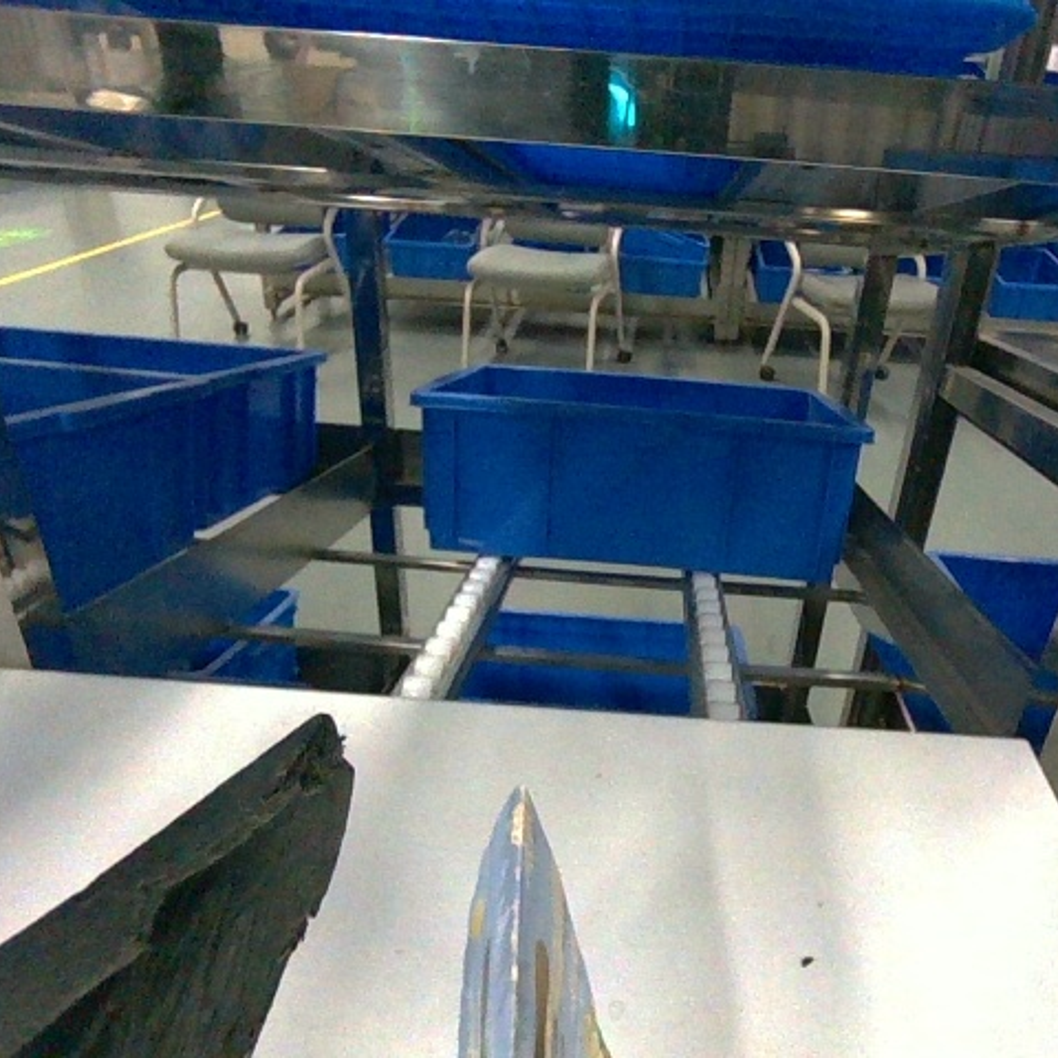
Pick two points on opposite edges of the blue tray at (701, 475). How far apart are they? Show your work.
Actual size: about 44.3 cm
Edges: (423, 452), (852, 488)
Apparent size = sqrt((852 - 423)^2 + (488 - 452)^2) = 431 px
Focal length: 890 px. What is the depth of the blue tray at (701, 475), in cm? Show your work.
Distance from the camera = focal length * actual size / apparent size = 890 * 44.3 / 431 = 91.5 cm
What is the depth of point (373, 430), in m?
1.194
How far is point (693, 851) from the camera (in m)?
0.433
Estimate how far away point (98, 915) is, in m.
0.067
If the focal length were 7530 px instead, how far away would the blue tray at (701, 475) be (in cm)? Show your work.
Distance from the camera = focal length * actual size / apparent size = 7530 * 44.3 / 431 = 774.0 cm
